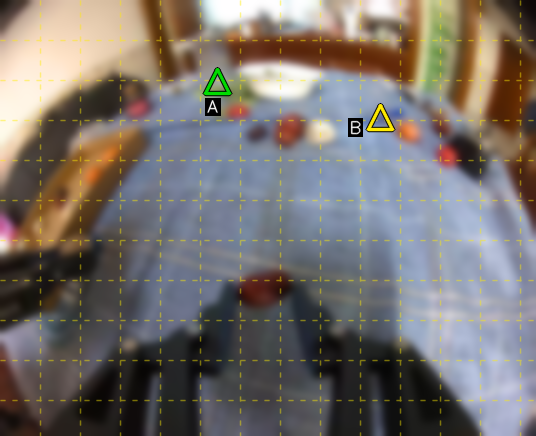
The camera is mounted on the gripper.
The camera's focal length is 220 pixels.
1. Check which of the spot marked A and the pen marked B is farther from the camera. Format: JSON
{"result": "spot marked A"}
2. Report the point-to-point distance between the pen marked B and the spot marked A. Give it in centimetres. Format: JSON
{"result_cm": 33.9}
